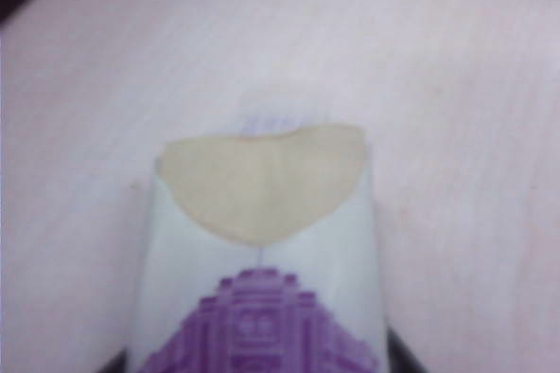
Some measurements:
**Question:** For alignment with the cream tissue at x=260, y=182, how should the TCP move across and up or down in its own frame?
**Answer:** 2mm left, then 31mm up.

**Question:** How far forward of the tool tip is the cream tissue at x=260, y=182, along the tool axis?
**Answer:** 17mm.

